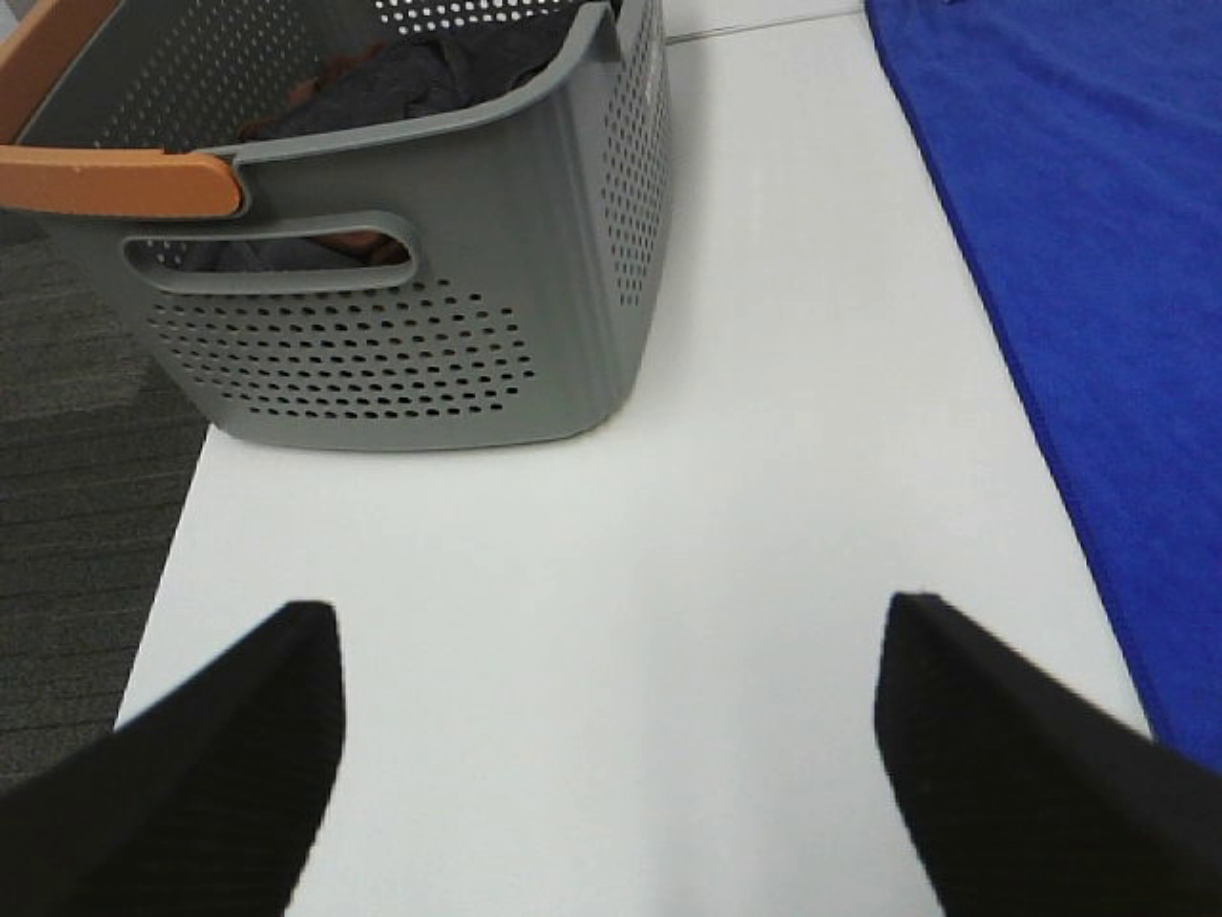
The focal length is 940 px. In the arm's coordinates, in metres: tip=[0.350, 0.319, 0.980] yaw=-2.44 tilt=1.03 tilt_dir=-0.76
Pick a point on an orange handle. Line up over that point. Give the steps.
Orange handle: at (119, 180)
Spot straight below the gripper: below the picture
Gap right in the picture: about -0.182 m
Gap up in the picture: about 0.219 m
Picture right, in the arm's axes = (cos(yaw), sin(yaw)) = (cos(-2.44), sin(-2.44)) = (-0.764, -0.645)
Picture up, in the arm's axes = (-sin(yaw), cos(yaw)) = (0.645, -0.764)
Move = gap right * picture right + gap up * picture up = -0.182 * (-0.764, -0.645) + 0.219 * (0.645, -0.764) = (0.280, -0.050) m
Goal = tip + move = (0.350, 0.319) + (0.280, -0.050) = (0.630, 0.269) m
Distance to move = sqrt(0.280^2 + (-0.050)^2) = 0.284 m
Already lined up (within 0.02 m)? 0.284 >= 0.02, so no
